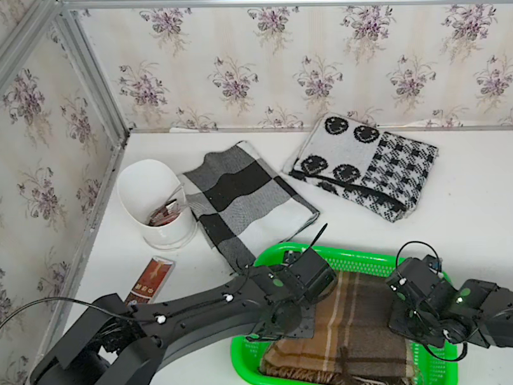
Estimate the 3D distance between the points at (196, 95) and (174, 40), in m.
0.16
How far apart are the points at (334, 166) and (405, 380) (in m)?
0.49
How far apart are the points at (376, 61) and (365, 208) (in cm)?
35.9
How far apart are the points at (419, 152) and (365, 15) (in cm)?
34.4
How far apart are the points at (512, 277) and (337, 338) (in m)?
0.40
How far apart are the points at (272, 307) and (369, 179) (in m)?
0.52
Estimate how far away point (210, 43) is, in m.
1.07
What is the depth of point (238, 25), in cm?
104.7
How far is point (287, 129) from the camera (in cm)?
126.7
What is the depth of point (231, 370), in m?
0.76
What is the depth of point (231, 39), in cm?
106.6
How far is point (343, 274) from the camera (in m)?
0.90
